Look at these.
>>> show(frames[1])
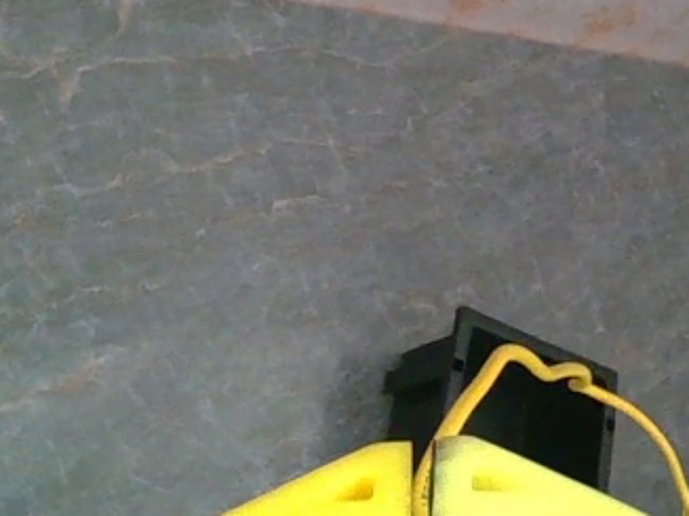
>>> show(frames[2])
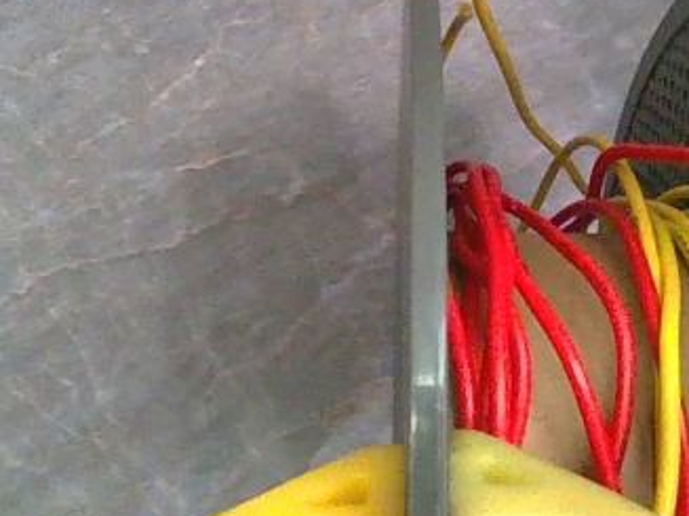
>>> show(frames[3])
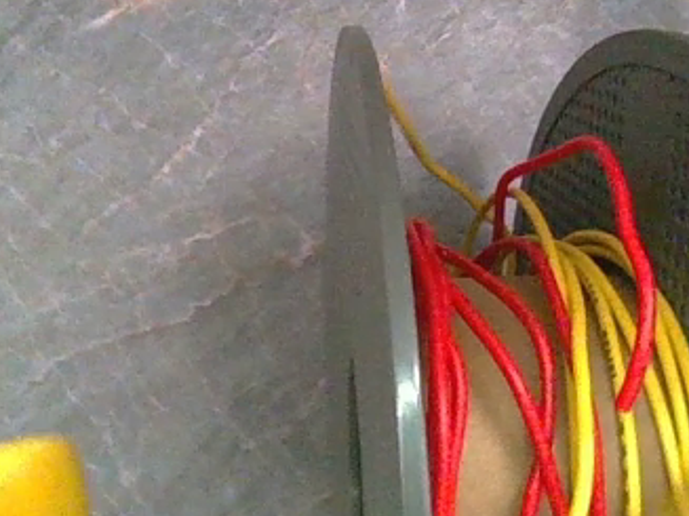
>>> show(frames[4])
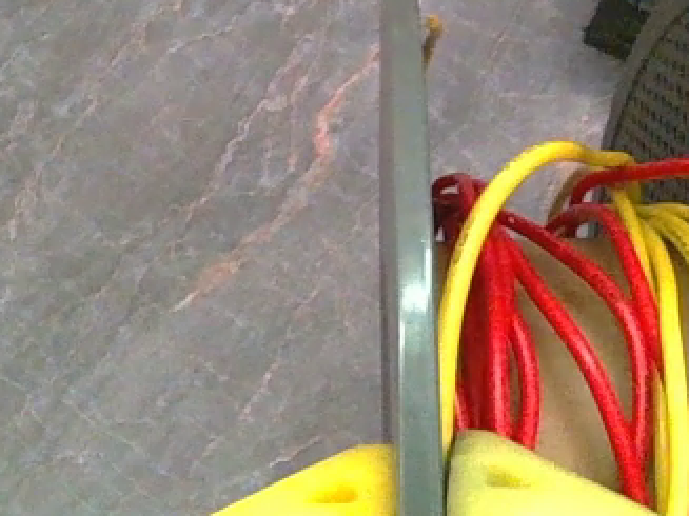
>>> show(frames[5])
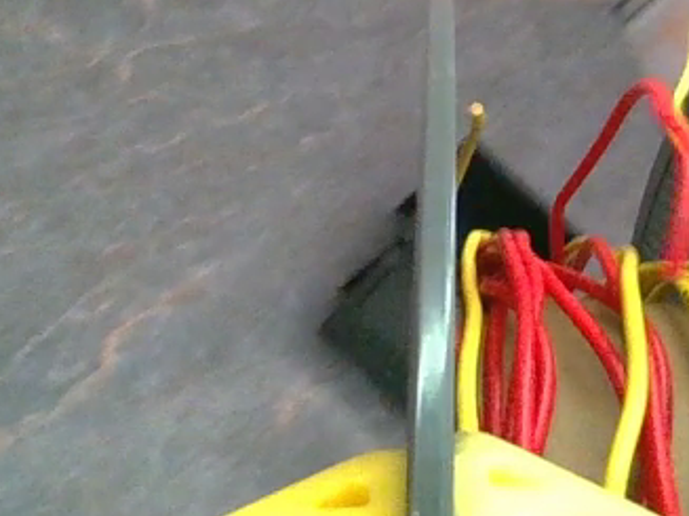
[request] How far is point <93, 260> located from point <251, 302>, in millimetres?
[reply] 102
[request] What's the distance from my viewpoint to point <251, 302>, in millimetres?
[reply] 560
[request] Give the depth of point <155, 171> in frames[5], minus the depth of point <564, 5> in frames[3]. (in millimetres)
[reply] 275
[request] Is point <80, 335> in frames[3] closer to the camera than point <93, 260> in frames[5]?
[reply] yes
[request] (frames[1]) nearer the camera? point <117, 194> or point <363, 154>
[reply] point <117, 194>
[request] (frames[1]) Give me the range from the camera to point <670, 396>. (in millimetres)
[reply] 632
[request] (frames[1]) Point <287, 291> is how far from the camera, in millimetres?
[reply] 512
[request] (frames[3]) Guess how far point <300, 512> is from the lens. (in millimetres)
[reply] 291
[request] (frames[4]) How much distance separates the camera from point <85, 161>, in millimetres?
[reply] 387
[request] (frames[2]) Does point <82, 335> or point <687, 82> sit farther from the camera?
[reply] point <82, 335>
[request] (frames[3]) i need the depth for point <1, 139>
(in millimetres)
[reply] 279
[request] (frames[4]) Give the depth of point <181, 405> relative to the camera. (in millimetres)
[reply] 368
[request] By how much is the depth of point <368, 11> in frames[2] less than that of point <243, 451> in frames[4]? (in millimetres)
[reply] 78
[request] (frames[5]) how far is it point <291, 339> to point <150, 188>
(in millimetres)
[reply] 137
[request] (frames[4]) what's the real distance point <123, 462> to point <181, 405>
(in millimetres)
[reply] 33
